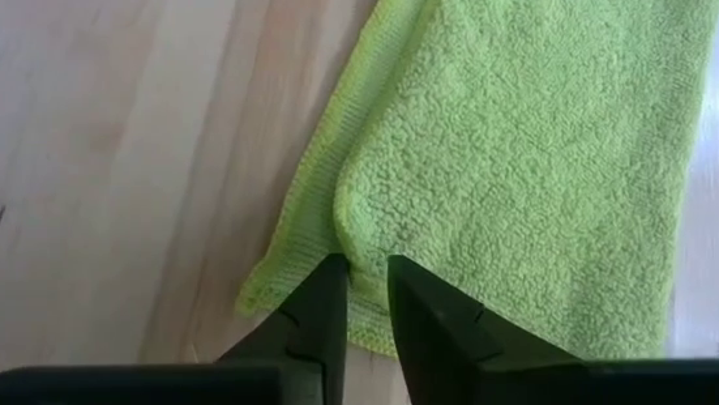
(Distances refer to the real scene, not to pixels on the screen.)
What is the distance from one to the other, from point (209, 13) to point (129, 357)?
84mm

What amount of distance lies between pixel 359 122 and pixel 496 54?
0.186 ft

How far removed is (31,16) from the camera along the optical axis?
8.8 centimetres

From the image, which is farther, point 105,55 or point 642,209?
point 642,209

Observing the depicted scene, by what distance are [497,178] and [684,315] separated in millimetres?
104

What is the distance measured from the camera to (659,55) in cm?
18.0

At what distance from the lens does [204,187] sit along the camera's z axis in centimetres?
9.9

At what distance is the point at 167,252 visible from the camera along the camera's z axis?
0.094 metres

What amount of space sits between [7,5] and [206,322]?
0.081 meters

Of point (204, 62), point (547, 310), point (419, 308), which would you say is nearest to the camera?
point (419, 308)

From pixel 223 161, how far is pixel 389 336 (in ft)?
0.202

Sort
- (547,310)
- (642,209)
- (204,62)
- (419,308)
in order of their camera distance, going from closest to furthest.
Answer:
(419,308) → (204,62) → (547,310) → (642,209)

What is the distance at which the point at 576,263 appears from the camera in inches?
5.67

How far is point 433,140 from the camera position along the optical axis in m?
0.124

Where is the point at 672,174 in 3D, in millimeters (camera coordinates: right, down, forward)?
(122, -11, 172)

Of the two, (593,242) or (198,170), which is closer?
(198,170)

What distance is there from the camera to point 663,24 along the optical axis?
7.21 inches

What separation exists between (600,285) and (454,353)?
104 mm

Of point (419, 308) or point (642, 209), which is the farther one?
point (642, 209)

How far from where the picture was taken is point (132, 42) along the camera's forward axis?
9.7cm

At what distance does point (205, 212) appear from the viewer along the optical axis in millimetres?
98

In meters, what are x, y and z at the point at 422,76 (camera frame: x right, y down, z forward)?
(0.018, -0.037, 0.125)

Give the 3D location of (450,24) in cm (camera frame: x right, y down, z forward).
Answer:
(2.8, -5.5, 13.2)
